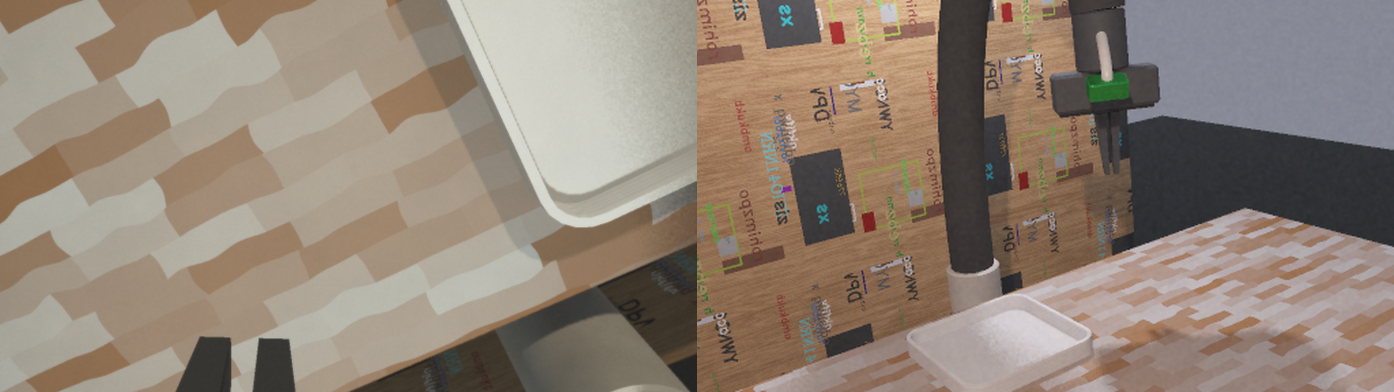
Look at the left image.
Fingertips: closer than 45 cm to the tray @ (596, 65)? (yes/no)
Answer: yes
